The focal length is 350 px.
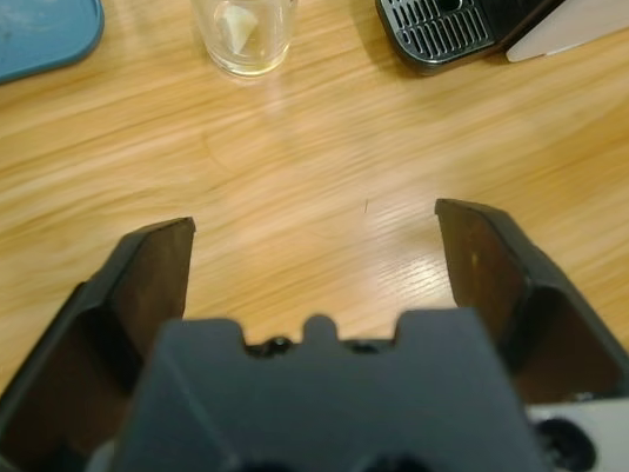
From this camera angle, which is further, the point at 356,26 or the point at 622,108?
the point at 622,108

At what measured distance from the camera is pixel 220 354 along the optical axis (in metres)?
0.052

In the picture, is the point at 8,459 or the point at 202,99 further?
the point at 202,99

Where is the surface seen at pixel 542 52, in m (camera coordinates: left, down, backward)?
(-0.188, -0.151, -0.291)

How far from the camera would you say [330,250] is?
26.4 centimetres

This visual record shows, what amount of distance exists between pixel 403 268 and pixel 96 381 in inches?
9.00

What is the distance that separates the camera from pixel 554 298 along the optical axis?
0.239 ft

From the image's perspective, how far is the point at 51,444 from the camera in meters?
0.060

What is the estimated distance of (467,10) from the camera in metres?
0.264

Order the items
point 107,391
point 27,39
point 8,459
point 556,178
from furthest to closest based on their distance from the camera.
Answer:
1. point 556,178
2. point 27,39
3. point 107,391
4. point 8,459

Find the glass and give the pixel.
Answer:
(240, 5)

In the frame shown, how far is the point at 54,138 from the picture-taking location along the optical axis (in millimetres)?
241

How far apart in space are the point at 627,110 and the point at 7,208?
1.644 ft

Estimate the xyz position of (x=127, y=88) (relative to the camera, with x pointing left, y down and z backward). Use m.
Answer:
(0.134, -0.105, -0.250)

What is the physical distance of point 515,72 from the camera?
0.296 m

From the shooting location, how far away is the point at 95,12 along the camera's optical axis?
0.245m

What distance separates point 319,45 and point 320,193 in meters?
0.115

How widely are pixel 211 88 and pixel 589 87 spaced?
319mm
